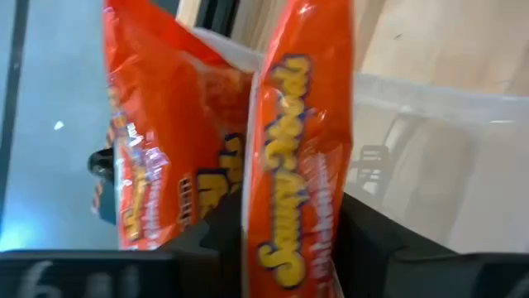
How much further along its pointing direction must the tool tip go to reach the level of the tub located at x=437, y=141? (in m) 0.069
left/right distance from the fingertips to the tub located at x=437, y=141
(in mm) 102 to the right
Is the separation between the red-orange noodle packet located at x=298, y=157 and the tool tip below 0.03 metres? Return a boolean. false
